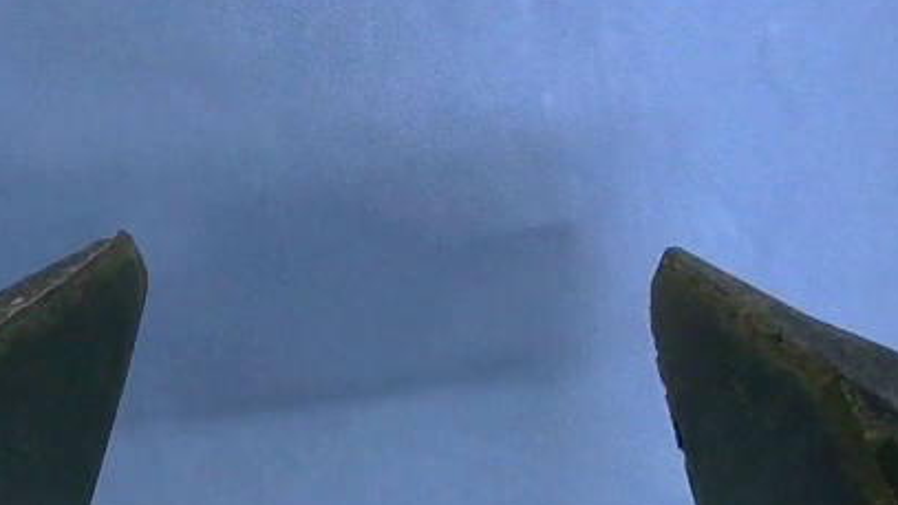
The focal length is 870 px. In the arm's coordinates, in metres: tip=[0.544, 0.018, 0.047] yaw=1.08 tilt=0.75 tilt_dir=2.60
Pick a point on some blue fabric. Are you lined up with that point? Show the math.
Blue fabric: pixel (420, 16)
Where the gripper would land if it went straight down: (387, 232)
Error right in the picture ≈ 0.007 m
Error up in the picture ≈ 0.042 m
Picture right, in the arm's axes = (cos(yaw), sin(yaw)) = (cos(1.08), sin(1.08)) = (0.471, 0.882)
Picture up, in the arm's axes = (-sin(yaw), cos(yaw)) = (-0.882, 0.471)
Move = error right × picture right + error up × picture up = 0.007 × (0.471, 0.882) + 0.042 × (-0.882, 0.471) = (-0.034, 0.026) m
Target = tip + move = (0.544, 0.018) + (-0.034, 0.026) = (0.510, 0.044) m
Length of the move = √((-0.034)² + 0.026²) = 0.043 m
Lined up (within 0.02 m)? 0.043 ≥ 0.02, so no
